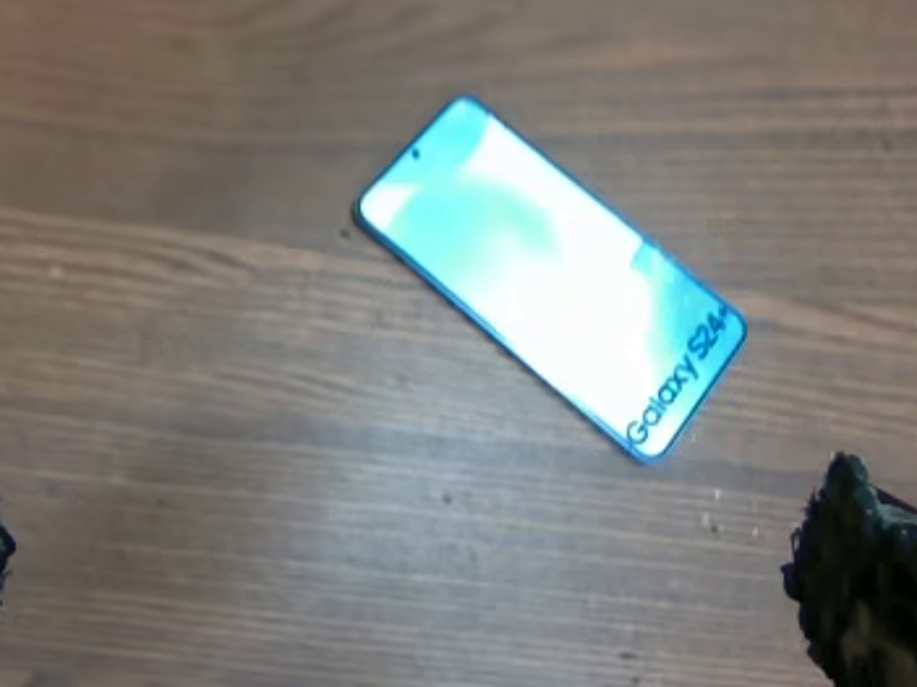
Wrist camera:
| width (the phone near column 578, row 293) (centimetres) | 7.3 |
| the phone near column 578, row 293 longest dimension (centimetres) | 15.8 |
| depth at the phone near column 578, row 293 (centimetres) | 34.6 |
